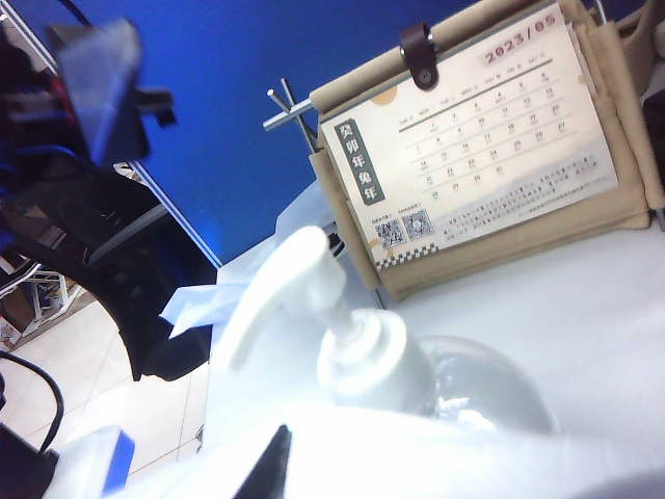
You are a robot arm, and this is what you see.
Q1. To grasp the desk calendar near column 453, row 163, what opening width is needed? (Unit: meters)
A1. Approximately 0.113 m.

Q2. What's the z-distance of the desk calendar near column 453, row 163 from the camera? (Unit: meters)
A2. The desk calendar near column 453, row 163 sits about 0.307 m away.

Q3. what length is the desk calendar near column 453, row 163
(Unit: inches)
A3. Best guess, 6.4 in.

